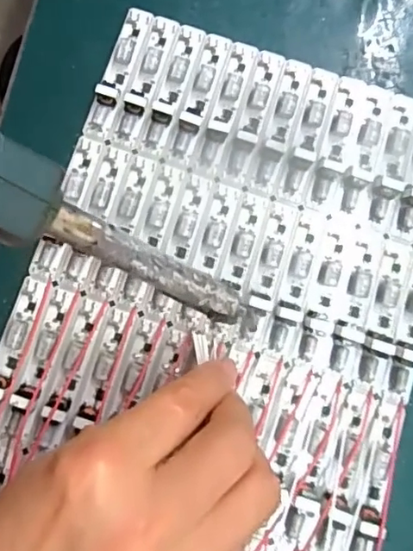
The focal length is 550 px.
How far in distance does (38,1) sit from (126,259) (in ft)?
0.583

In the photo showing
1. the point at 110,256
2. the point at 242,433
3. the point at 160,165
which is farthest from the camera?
the point at 160,165

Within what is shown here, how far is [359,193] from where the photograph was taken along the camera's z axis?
0.276 meters

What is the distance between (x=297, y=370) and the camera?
0.281 meters

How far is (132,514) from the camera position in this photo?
19.0 cm

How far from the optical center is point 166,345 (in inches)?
10.92

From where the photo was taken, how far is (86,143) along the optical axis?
10.74 inches

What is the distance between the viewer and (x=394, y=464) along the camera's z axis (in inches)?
11.03

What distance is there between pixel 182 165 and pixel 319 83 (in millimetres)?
85

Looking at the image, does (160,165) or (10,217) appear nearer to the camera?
(10,217)

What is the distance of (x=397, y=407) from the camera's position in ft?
0.930

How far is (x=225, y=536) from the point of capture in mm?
209

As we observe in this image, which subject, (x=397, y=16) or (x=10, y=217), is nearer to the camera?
(x=10, y=217)

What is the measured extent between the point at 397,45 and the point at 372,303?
13.6 cm

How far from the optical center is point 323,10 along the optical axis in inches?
10.93

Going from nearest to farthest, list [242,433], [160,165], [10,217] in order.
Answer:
[10,217], [242,433], [160,165]

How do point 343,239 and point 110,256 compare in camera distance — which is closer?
point 110,256

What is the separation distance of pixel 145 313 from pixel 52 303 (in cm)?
4.6

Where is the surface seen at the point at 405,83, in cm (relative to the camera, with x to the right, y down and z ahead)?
(10.6, -10.2, 27.9)

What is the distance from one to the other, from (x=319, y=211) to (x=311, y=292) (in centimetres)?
4.0

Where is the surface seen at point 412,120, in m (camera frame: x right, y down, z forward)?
(0.108, -0.082, 0.280)

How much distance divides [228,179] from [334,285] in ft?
0.239

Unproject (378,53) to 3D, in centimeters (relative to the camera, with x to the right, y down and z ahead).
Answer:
(9.2, -11.8, 27.8)
